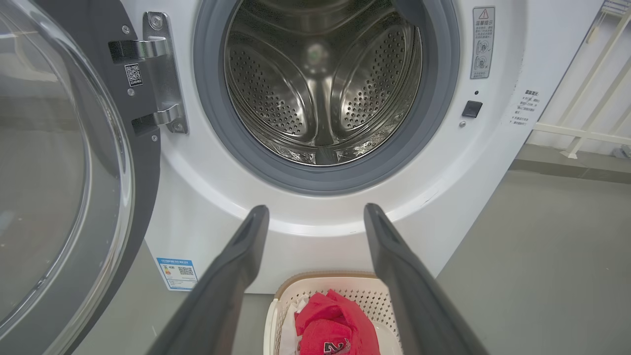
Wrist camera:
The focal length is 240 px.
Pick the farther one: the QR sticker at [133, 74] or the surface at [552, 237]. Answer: The surface at [552, 237]
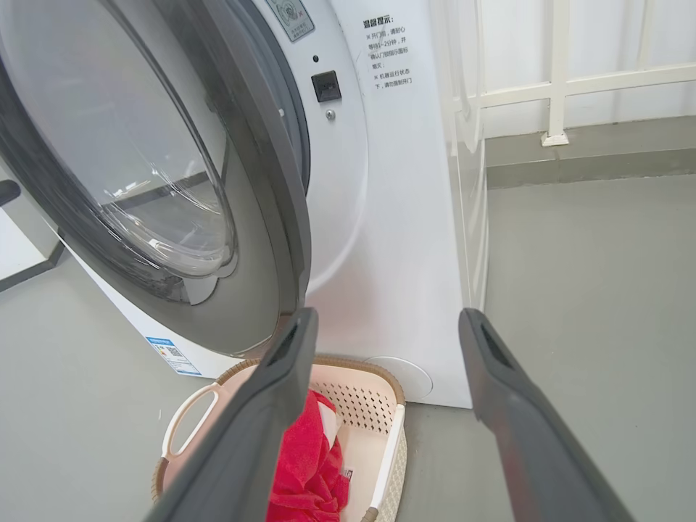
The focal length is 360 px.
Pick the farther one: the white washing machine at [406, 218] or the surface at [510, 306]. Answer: The surface at [510, 306]
